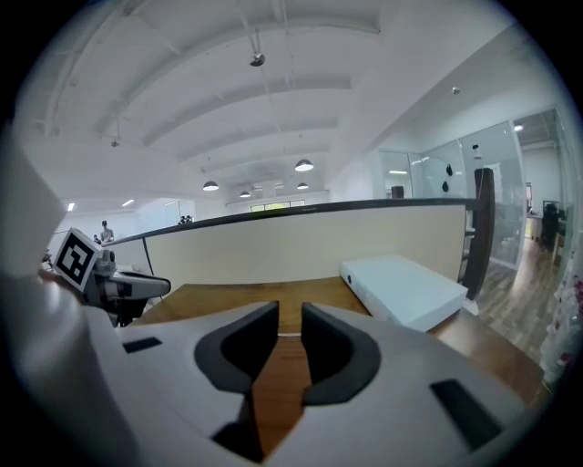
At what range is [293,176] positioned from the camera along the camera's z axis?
5226 mm

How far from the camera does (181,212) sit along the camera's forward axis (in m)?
4.39

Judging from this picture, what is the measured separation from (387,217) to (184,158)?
5.30 meters

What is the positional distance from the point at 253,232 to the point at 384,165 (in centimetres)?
369.7

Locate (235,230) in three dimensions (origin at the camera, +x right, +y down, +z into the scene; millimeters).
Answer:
(-222, -14, 499)

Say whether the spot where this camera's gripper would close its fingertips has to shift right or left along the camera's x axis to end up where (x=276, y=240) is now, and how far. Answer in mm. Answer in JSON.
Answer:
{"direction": "left", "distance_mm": 57}

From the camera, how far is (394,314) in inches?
7.92

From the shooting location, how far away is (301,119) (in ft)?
9.43

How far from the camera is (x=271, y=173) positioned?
5217mm

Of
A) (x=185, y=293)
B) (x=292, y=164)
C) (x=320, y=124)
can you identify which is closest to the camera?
(x=185, y=293)

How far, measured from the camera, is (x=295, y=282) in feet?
1.69

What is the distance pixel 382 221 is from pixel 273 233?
1.367 ft

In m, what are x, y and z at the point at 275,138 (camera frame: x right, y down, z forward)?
(-0.525, -2.757, 3.469)

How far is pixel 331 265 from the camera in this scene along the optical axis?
507 mm

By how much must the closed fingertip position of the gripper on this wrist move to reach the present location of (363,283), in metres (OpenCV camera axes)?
(0.192, 0.077, 0.222)

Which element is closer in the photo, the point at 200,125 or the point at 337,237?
the point at 337,237

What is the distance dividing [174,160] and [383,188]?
6048 mm

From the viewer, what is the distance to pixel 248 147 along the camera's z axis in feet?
11.94

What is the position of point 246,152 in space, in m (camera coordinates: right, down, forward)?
(-1.506, -2.578, 3.866)

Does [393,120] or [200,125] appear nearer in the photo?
[393,120]

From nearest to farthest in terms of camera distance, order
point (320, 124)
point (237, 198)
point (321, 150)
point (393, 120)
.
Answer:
point (393, 120) → point (320, 124) → point (321, 150) → point (237, 198)

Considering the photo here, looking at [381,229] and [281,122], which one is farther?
[281,122]

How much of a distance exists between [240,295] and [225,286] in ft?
0.36

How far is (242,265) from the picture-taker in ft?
1.71

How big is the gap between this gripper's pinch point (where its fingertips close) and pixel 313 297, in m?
0.34

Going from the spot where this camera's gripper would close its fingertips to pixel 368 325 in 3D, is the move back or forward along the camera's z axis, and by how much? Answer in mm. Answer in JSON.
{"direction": "back", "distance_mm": 41}

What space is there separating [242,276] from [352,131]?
361.9 centimetres
